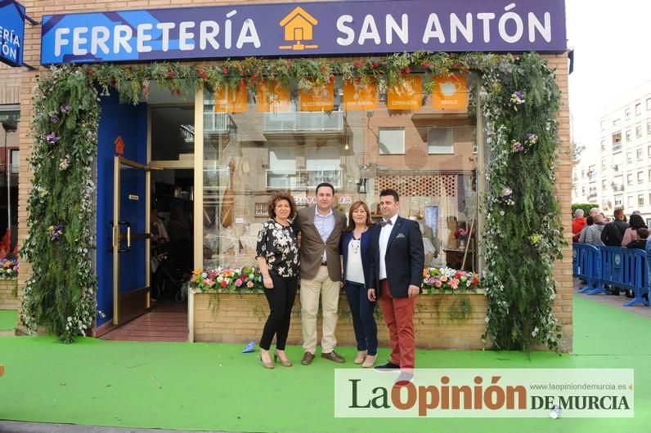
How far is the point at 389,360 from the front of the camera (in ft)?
15.5

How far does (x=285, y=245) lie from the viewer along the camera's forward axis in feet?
15.1

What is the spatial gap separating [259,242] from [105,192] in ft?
9.05

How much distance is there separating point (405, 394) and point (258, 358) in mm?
1767

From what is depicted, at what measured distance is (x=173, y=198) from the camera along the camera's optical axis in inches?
384

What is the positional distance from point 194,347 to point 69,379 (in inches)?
54.0

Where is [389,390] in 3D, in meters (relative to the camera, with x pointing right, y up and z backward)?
(0.57, -1.56, -4.04)

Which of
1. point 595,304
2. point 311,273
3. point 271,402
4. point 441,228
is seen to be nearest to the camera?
point 271,402

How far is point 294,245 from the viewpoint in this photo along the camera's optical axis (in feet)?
15.4

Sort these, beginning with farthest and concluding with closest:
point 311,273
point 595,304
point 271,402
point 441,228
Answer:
point 595,304 → point 441,228 → point 311,273 → point 271,402

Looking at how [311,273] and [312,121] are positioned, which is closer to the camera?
[311,273]

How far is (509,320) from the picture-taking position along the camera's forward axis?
17.0 feet

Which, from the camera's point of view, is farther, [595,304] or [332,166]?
[595,304]

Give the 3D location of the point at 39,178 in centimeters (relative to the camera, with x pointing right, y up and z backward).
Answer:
(-353, 47, -559)

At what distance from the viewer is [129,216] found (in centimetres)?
679

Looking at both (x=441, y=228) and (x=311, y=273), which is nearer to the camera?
(x=311, y=273)

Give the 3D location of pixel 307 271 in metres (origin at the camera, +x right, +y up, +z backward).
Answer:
(-0.19, -0.59, -4.80)

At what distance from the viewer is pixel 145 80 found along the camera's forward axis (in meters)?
5.53

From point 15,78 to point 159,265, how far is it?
3979 mm

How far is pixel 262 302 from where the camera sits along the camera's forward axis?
5.54 m

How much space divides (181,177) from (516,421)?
8326mm

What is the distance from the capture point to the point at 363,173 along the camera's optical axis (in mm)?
6387

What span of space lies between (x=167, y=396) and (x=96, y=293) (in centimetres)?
258
